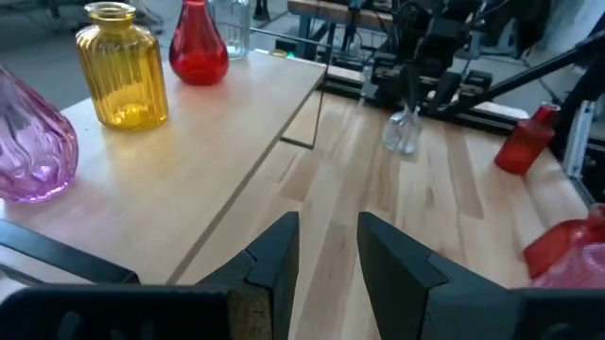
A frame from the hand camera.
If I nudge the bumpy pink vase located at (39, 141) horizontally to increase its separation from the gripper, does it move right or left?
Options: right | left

left

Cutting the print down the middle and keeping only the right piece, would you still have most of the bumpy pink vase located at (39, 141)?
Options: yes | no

no

